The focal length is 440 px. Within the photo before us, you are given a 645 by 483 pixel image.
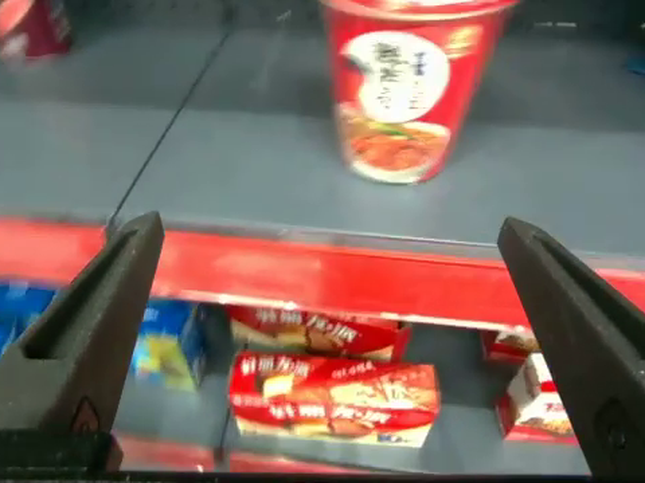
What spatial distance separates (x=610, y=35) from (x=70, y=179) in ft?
1.646

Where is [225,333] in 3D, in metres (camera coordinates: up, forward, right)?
(-0.135, 0.650, -0.145)

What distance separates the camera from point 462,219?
0.263 metres

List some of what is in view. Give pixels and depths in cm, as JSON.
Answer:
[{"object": "red noodle cup", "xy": [413, 81], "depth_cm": 23.3}]

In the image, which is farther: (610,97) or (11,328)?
(11,328)

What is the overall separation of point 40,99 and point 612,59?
0.502 metres

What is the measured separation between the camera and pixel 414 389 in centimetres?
49.6

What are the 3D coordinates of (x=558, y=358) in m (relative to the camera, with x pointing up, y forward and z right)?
(-0.026, 0.098, 0.051)

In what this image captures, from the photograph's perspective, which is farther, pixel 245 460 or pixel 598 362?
pixel 245 460

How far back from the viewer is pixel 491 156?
30.7 cm

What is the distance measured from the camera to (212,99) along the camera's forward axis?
35.8 cm

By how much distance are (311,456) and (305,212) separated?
403 mm

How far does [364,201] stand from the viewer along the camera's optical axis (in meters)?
0.273

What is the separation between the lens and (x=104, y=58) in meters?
0.407

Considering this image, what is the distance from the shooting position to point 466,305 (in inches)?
10.00

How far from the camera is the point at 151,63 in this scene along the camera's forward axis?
400 millimetres

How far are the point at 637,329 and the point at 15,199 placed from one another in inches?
12.61

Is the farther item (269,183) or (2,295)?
(2,295)
